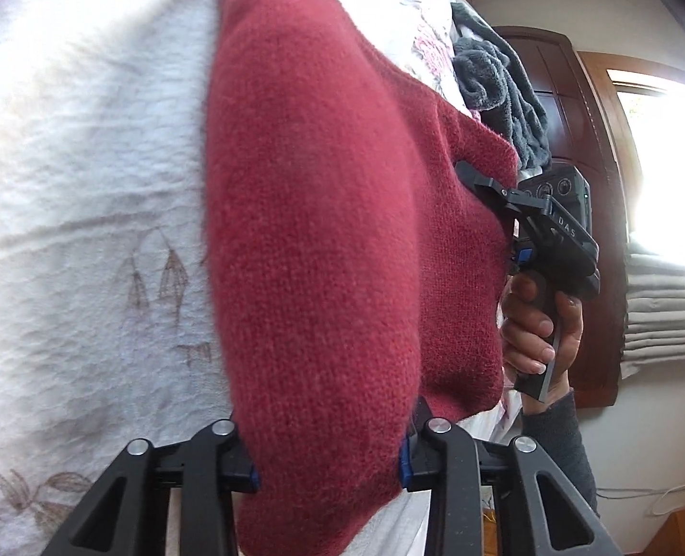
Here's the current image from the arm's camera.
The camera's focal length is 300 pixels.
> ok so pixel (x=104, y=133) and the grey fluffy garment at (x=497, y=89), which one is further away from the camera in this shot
The grey fluffy garment at (x=497, y=89).
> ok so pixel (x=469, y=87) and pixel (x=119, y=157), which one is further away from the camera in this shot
Pixel (x=469, y=87).
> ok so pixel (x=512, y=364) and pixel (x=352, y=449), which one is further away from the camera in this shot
Pixel (x=512, y=364).
